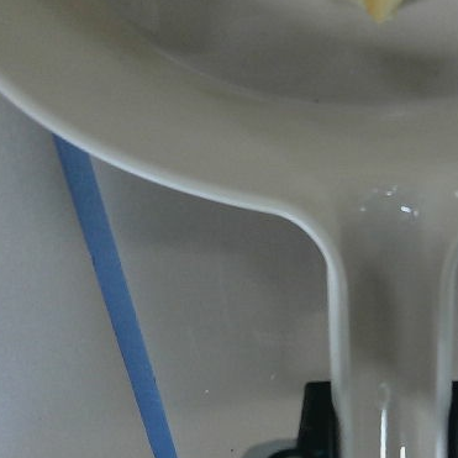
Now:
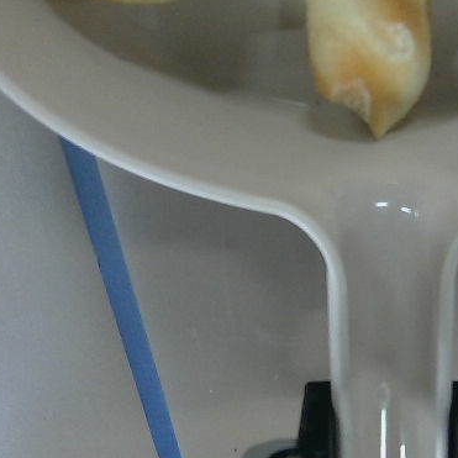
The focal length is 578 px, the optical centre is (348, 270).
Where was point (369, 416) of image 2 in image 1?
[369, 417]
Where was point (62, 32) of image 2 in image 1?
[55, 29]
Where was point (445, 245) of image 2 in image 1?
[443, 244]
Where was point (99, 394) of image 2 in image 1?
[94, 395]
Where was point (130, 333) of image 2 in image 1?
[125, 334]
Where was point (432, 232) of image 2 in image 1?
[431, 232]
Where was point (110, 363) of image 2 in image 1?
[105, 364]
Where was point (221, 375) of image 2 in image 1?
[218, 376]
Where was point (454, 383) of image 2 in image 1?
on the gripper
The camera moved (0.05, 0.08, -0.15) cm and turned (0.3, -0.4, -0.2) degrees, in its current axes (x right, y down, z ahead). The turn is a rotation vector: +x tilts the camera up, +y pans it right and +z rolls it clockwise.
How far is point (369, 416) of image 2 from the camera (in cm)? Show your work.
Match in image 1: (369, 417)
Lens distortion: small
Without the rotation = (369, 417) rotated by (-0.3, 0.4, 0.2) degrees = (373, 420)
Disparity in x = 373 - 369 = 4 px, too small to triangulate
Depth ≈ 15.8 cm
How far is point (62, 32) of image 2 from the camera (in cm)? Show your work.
Match in image 1: (55, 29)
Lens distortion: small
Without the rotation = (55, 29) rotated by (-0.3, 0.4, 0.2) degrees = (62, 32)
Disparity in x = 62 - 62 = 0 px, too small to triangulate
Depth ≈ 15.9 cm
